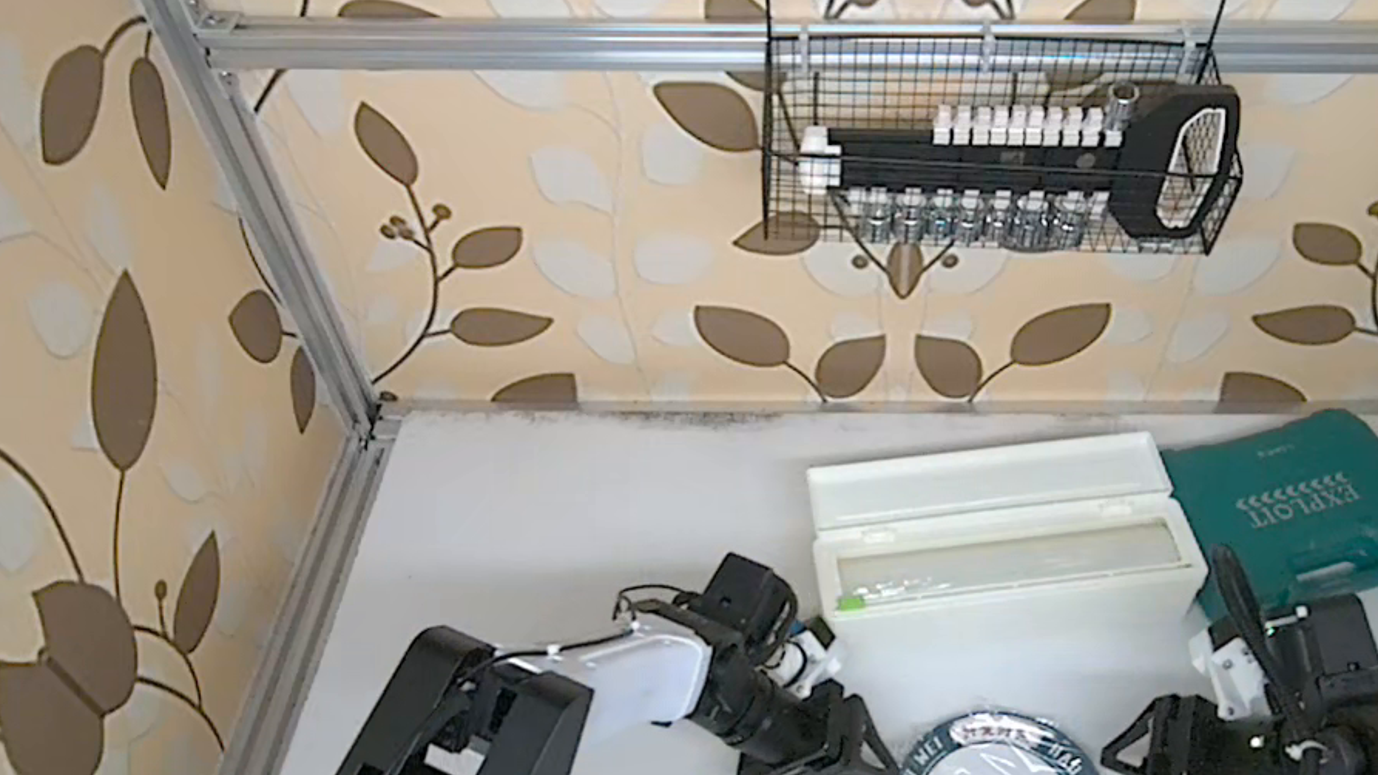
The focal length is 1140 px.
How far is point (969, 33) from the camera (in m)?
0.920
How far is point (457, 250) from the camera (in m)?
1.113
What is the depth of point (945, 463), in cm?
106.2
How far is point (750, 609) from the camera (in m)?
0.817
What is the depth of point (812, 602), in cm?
98.0
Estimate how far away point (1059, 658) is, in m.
1.011
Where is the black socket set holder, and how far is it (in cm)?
(1162, 161), 85.5 cm
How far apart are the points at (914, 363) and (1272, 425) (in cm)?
37.8
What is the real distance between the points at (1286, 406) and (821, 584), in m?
0.592
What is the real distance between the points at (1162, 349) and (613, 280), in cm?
58.0
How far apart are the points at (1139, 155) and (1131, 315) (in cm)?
34.6
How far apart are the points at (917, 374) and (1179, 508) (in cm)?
33.3
